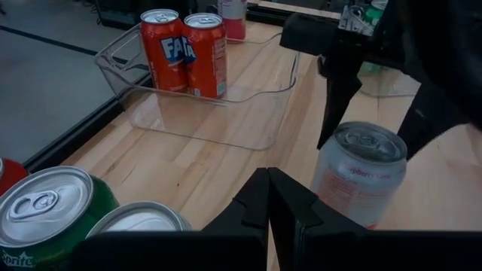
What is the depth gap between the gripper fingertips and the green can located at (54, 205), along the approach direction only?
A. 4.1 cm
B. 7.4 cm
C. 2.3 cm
C.
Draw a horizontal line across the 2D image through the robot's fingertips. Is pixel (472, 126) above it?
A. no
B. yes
B.
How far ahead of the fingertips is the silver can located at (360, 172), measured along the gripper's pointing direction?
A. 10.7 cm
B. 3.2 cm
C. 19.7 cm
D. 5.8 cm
D.
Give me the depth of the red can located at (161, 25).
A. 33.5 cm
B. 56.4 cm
A.
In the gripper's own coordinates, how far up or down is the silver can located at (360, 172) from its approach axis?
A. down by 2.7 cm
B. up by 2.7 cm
A.
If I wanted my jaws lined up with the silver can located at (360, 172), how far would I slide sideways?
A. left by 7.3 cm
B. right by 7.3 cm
B.
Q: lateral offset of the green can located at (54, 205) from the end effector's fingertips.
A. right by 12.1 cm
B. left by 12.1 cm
B.
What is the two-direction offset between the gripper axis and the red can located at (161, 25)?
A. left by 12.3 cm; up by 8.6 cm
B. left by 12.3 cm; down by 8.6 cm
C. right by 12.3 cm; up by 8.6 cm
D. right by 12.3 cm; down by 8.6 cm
A.
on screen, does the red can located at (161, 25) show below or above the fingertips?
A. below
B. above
B.
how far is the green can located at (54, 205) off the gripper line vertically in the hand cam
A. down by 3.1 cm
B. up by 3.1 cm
A.
